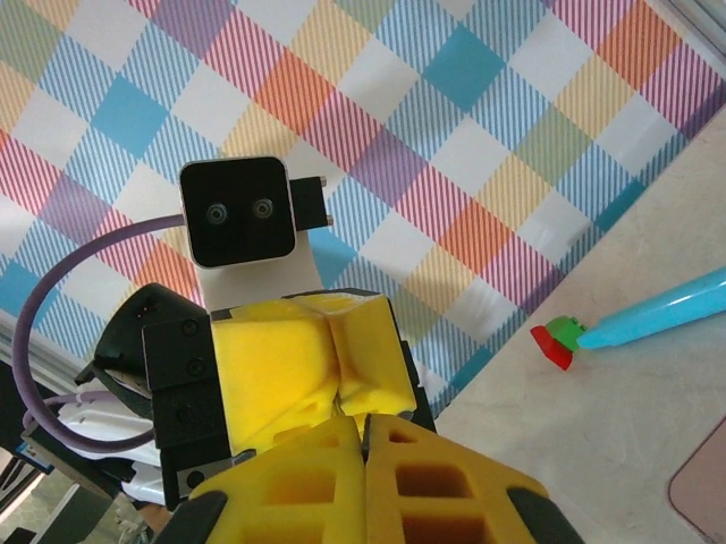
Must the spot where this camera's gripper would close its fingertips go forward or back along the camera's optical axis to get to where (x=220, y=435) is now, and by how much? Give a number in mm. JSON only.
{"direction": "forward", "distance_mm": 73}

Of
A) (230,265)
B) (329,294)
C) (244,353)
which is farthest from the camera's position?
(230,265)

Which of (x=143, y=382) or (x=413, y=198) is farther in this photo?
(x=413, y=198)

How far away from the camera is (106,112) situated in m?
0.650

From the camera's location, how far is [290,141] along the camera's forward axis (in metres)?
0.659

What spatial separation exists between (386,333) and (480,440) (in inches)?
20.52

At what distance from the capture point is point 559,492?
0.420 metres

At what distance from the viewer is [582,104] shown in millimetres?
648

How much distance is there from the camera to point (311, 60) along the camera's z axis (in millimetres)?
631

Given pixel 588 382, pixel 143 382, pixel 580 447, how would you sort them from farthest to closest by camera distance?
1. pixel 588 382
2. pixel 580 447
3. pixel 143 382

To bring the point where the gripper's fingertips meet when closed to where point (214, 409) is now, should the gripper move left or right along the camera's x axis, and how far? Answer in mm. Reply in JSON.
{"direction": "left", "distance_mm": 55}

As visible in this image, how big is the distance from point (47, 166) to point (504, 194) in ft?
2.292

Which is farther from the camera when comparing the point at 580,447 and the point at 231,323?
the point at 580,447

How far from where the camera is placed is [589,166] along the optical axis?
0.670 meters

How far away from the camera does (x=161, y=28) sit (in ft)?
2.034

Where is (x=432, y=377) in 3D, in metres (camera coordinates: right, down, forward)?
(0.128, 0.179, 0.762)

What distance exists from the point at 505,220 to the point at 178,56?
538mm

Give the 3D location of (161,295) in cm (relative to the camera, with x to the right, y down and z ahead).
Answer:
(-10.8, 1.2, 24.4)

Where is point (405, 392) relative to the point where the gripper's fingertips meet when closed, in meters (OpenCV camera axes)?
(0.010, -0.005, 0.018)

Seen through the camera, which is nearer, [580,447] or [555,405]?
[580,447]

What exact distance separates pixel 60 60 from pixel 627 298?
81.6cm

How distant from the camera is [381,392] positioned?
103mm

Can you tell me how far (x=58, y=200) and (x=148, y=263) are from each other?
0.539 feet

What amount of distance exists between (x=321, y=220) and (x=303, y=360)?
0.099 m

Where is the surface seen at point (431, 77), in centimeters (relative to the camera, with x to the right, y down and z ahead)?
(10.6, -28.2, 63.8)

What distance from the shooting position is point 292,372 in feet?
0.336

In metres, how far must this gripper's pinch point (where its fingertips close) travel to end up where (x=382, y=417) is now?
0.009
